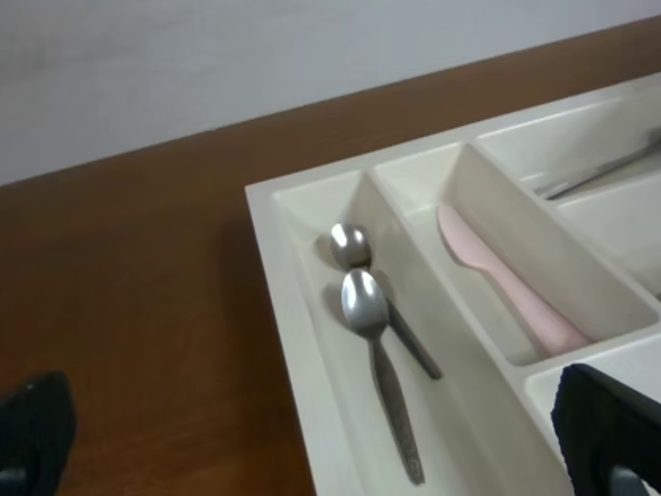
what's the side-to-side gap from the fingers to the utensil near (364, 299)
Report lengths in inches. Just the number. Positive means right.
1.1
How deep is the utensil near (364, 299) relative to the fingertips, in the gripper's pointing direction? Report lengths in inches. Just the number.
7.5
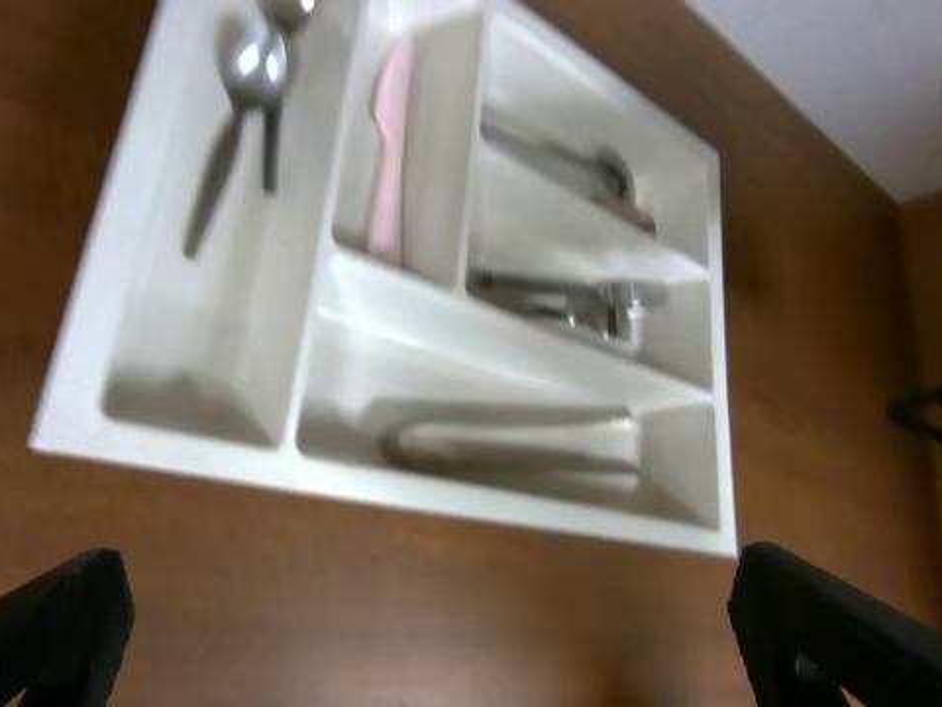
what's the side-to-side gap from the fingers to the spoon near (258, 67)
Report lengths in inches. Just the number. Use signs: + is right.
-3.7
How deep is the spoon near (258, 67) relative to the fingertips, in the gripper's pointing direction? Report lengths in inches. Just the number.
11.5
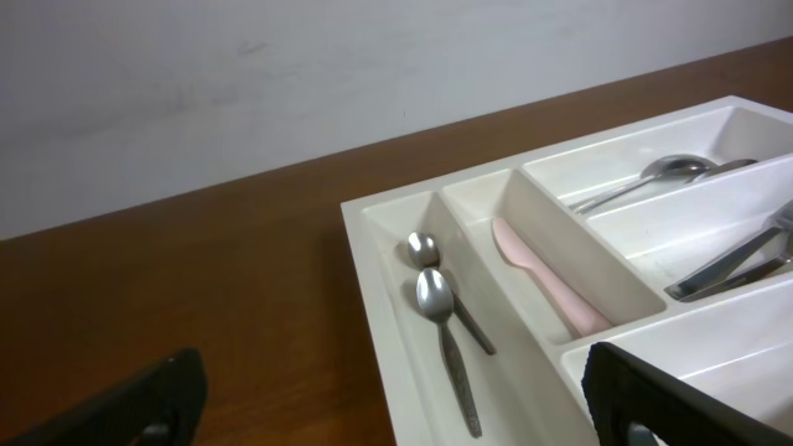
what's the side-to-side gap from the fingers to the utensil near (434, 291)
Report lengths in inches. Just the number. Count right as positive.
1.1
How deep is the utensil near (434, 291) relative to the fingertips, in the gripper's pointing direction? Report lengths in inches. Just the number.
7.5
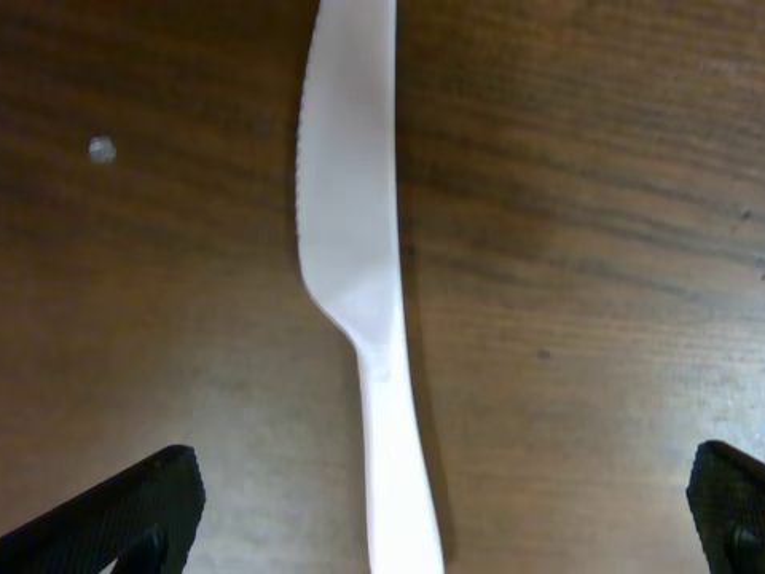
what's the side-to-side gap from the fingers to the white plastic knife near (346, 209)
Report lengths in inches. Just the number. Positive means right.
-0.8
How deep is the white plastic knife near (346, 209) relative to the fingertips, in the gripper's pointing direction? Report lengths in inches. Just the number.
1.4
